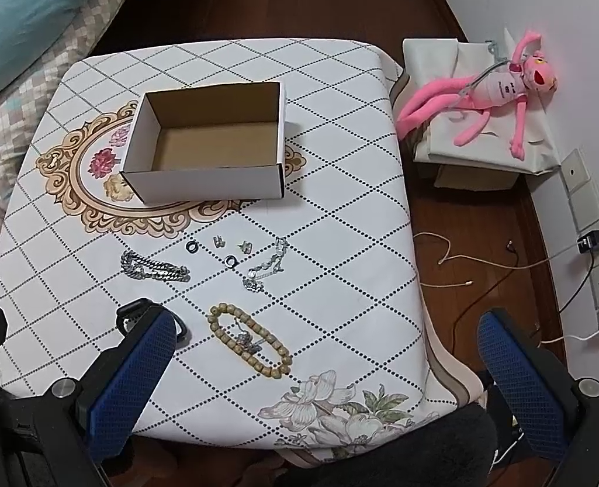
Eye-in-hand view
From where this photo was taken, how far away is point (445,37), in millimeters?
approximately 1169 mm
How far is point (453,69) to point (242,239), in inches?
approximately 30.5 in
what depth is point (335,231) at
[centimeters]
approximately 39.7 cm
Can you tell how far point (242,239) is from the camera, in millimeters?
approximately 395 mm
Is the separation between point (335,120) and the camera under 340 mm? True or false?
false
